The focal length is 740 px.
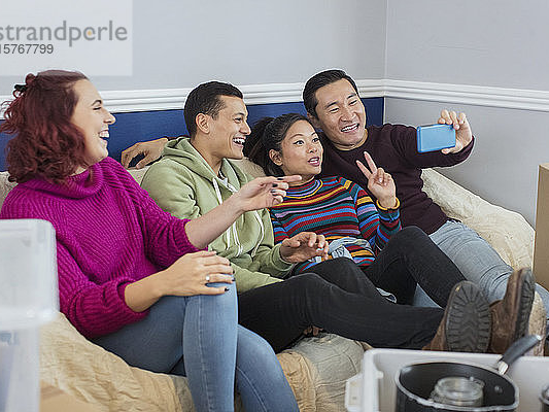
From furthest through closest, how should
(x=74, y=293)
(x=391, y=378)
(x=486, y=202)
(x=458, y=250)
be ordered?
(x=486, y=202)
(x=458, y=250)
(x=74, y=293)
(x=391, y=378)

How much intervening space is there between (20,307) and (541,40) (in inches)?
81.1

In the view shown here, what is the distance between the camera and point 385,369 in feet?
3.61

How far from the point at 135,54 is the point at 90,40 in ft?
0.49

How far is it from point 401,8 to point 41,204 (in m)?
1.87

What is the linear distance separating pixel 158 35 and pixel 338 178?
2.42ft

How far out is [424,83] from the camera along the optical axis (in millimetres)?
2868

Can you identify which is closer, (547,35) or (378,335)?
(378,335)

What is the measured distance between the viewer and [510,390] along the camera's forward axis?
0.98 meters

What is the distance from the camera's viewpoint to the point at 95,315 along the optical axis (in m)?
1.47

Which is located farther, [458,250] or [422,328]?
[458,250]

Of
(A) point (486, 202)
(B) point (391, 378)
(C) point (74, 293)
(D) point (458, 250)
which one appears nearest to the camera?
(B) point (391, 378)

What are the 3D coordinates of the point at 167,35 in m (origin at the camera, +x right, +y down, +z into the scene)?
(-0.34, -0.55, 2.39)

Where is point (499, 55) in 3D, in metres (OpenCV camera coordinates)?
(0.79, -0.53, 2.59)

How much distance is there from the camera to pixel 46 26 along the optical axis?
2.15 m

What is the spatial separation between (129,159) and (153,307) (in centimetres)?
82

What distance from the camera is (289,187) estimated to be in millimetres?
2220

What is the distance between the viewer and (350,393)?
3.56ft

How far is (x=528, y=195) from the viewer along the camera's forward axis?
8.37 ft

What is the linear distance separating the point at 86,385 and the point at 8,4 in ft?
3.85

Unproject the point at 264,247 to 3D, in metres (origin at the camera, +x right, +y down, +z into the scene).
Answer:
(-0.03, 0.12, 2.07)

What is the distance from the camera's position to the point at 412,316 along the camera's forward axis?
5.21 feet

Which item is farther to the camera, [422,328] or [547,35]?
[547,35]
